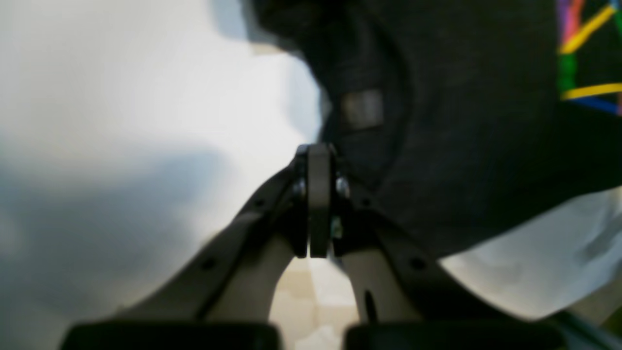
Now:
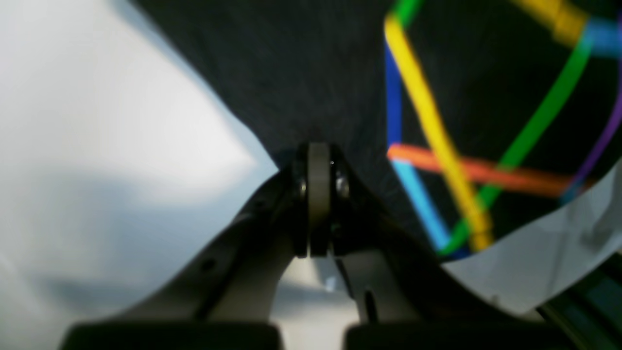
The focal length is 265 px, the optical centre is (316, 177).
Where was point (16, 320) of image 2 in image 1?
[57, 223]
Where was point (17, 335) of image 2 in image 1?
[44, 240]
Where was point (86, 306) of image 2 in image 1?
[166, 228]
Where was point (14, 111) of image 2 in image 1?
[206, 30]
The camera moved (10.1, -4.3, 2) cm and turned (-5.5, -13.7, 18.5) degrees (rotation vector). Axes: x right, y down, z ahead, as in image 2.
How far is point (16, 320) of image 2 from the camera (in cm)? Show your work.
Same point in image 1: (57, 223)
Lens distortion: too large to triangulate
Depth by eye ≈ 17.1 cm
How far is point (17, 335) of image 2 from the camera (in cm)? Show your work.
Same point in image 1: (44, 240)
Lens distortion: too large to triangulate
Depth by eye ≈ 17.6 cm
